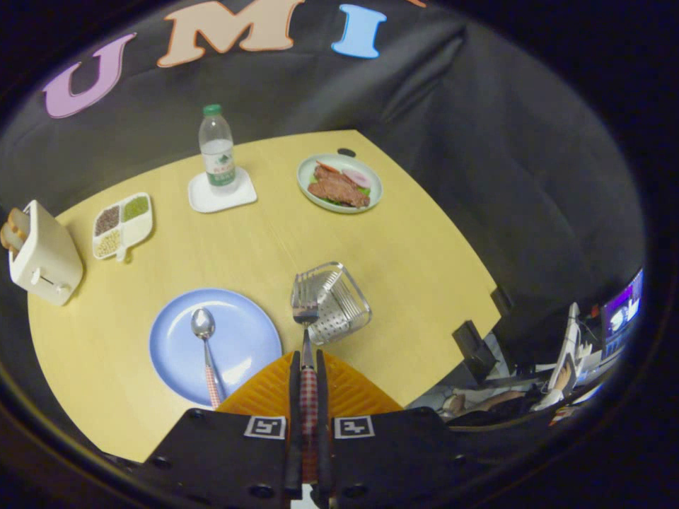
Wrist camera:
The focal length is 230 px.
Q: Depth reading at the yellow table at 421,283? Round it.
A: 45cm
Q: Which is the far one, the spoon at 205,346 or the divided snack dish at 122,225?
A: the divided snack dish
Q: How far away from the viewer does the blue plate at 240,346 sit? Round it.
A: 30cm
